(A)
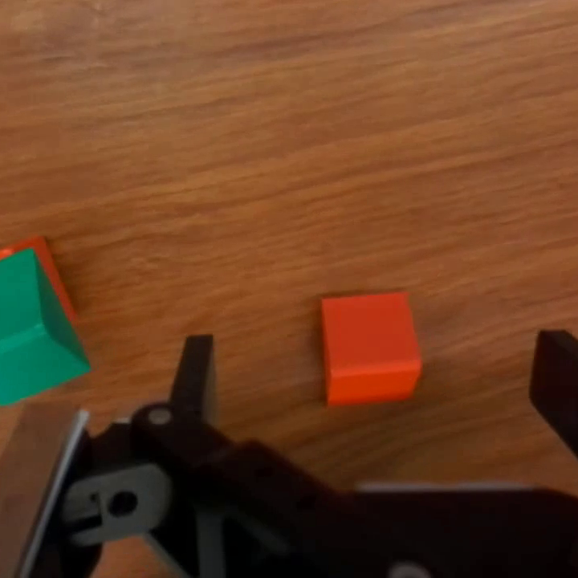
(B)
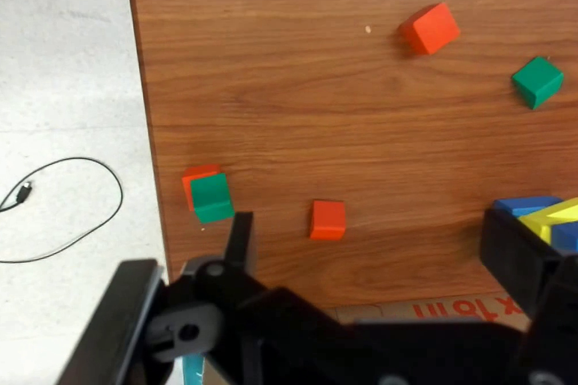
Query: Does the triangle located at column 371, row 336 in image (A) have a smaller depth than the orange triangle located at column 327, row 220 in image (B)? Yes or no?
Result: yes
